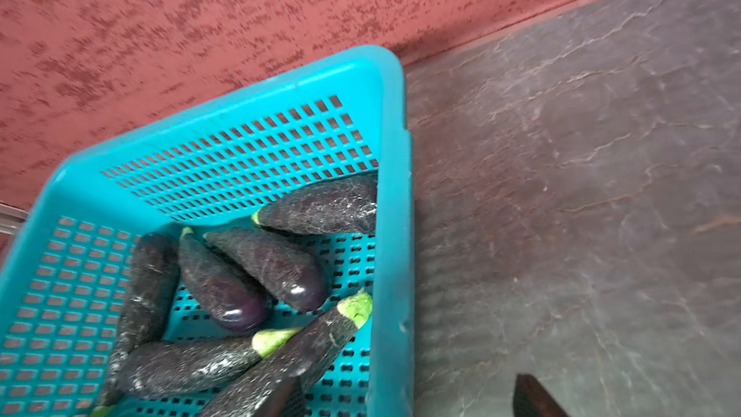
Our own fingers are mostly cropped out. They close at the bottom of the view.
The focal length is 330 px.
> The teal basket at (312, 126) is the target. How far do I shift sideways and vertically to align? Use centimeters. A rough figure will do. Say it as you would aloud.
left by seven centimetres, then up by four centimetres
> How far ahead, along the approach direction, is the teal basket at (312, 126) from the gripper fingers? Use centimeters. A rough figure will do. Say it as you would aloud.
sixteen centimetres
